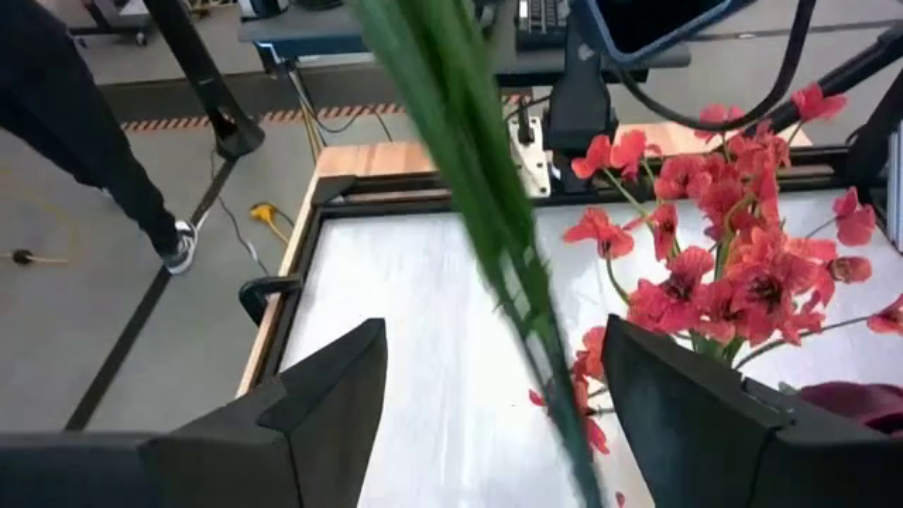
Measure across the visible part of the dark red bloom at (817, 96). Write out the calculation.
Actual span ≈ 2.5 cm
Endpoints: (811, 84), (829, 119)
Span in pixels = sqrt((829 - 811)^2 + (119 - 84)^2) = 39 px
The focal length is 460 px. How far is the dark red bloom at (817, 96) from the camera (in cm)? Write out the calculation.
Distance = focal length * actual span / span in pixels = 460 * 2.5 / 39 = 29.5 cm
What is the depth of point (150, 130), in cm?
253.4
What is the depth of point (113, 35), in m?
3.384
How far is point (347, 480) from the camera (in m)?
0.080
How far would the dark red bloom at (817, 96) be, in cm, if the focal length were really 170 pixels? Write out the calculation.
Distance = focal length * actual span / span in pixels = 170 * 2.5 / 39 = 10.9 cm
